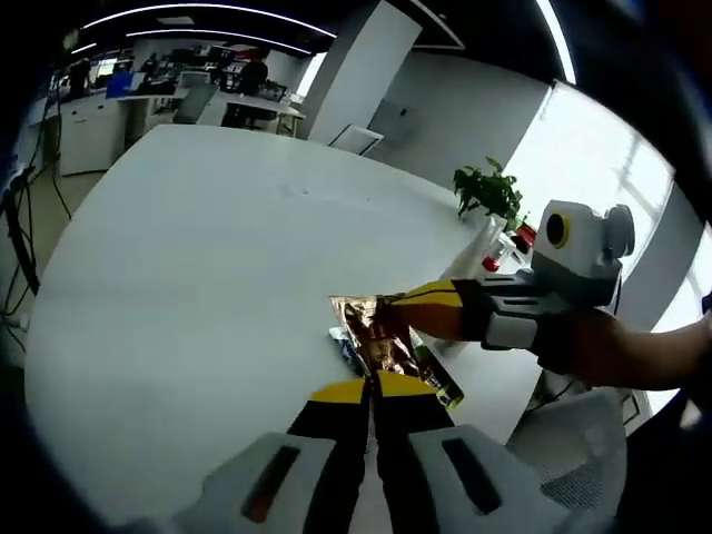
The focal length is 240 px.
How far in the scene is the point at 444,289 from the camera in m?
0.156

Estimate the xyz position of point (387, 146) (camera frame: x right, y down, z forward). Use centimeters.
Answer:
(39.6, -178.1, 317.4)

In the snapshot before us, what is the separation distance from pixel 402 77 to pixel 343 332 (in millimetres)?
4039

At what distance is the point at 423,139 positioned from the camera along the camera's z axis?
274.0cm

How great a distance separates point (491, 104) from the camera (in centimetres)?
199.4

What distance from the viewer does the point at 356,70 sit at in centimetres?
203.4

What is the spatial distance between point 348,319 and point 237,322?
0.144 meters

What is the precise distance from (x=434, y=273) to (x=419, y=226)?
22.7cm

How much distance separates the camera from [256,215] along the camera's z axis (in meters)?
0.364

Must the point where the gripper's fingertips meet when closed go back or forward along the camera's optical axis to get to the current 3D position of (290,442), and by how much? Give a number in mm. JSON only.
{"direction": "back", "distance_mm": 73}

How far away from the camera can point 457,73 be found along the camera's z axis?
219.1 centimetres

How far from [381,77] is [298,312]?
3.115m

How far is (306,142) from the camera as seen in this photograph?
36.61 inches

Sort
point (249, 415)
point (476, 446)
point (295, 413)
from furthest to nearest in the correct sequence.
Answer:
1. point (295, 413)
2. point (249, 415)
3. point (476, 446)

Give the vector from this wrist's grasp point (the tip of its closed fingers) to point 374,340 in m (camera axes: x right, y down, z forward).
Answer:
(0.010, -0.006, 0.010)

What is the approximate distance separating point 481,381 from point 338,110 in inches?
115.60

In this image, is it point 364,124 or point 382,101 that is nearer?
point 364,124

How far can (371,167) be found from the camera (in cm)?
102.1

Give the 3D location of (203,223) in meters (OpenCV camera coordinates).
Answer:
(-0.237, -0.064, 0.290)

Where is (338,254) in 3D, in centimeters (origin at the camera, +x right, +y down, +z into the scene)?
(-3.6, -1.9, 38.0)

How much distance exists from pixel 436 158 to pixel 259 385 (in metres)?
3.067

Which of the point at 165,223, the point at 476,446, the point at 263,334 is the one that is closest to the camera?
the point at 476,446

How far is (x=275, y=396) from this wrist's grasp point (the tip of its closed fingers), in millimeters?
108

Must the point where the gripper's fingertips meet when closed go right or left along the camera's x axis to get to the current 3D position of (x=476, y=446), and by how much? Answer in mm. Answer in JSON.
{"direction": "right", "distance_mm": 35}

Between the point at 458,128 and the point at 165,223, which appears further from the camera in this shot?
the point at 458,128

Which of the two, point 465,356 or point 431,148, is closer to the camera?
point 465,356

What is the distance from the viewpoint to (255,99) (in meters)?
2.047
